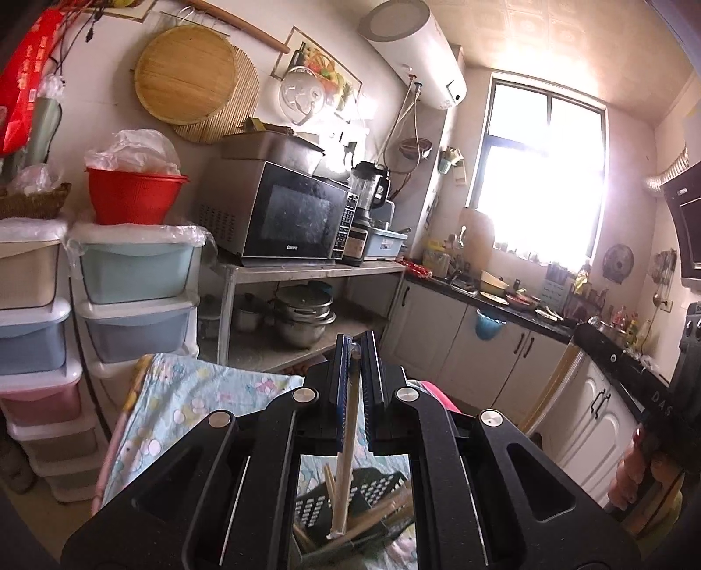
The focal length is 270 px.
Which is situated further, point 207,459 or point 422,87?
point 422,87

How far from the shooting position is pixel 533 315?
1.349 metres

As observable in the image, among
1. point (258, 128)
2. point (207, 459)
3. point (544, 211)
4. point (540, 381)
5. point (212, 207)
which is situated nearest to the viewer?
point (207, 459)

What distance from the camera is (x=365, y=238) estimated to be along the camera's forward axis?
1117mm

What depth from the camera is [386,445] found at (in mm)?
64

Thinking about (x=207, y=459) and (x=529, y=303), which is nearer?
(x=207, y=459)

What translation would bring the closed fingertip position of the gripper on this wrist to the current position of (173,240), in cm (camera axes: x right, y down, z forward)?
(-36.8, -11.7, 34.7)

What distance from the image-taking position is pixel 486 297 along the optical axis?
1.426m

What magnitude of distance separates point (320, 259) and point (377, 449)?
90.0 cm

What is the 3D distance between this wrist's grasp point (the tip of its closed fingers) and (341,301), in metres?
1.615

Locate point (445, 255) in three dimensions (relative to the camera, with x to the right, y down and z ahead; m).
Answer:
(0.662, -0.169, 1.777)

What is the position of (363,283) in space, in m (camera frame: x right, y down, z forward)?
(0.093, 0.025, 1.760)

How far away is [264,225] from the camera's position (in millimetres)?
683

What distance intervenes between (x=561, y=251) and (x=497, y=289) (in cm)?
70.6

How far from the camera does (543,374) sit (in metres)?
1.179

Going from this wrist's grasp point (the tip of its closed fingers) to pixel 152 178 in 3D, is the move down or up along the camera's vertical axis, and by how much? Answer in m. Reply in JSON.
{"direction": "up", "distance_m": 0.243}

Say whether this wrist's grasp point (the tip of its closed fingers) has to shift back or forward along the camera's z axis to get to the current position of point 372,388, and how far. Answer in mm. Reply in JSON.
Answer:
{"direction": "back", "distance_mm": 49}

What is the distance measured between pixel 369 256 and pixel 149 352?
1.058 meters

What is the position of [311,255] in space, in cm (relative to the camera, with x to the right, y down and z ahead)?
(-12.6, -8.2, 89.4)

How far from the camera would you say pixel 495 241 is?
183.0cm

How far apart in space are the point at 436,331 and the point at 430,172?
107.6 centimetres

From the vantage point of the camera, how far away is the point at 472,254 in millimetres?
1838

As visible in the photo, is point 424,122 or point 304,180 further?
point 424,122

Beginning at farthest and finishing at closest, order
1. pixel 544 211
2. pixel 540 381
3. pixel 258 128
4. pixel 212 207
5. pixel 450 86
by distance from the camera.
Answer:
pixel 544 211 → pixel 450 86 → pixel 540 381 → pixel 212 207 → pixel 258 128

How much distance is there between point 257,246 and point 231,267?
105 mm

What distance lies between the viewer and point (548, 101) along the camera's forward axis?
4.894 ft

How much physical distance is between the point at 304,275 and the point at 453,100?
5.332ft
